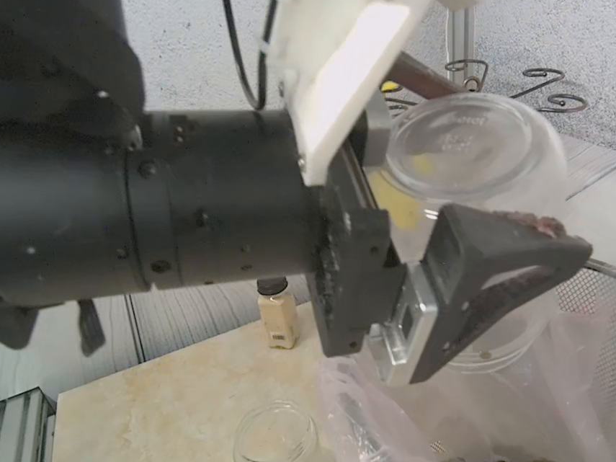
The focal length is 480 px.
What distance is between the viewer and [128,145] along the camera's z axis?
15.7cm

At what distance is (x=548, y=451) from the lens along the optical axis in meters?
0.415

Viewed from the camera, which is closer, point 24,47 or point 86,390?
point 24,47

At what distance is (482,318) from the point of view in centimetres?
16.1

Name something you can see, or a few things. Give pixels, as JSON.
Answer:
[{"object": "upturned clear glass jar", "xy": [472, 153]}]

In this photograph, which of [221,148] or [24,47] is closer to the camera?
[24,47]

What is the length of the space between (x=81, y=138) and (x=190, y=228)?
0.123 feet

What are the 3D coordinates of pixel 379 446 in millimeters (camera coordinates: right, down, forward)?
(38, 104, 245)

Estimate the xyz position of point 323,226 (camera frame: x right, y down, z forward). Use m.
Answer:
(0.006, -0.001, 0.160)

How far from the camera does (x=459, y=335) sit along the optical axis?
0.161 m

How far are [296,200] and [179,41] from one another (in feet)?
1.768

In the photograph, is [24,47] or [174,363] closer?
[24,47]

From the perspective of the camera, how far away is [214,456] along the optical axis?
22.91 inches

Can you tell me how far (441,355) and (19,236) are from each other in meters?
0.130

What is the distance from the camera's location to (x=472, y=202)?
164 millimetres

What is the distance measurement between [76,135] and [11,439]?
2.079 ft

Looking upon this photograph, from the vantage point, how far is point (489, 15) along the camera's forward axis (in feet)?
2.276

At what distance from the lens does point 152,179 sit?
156mm
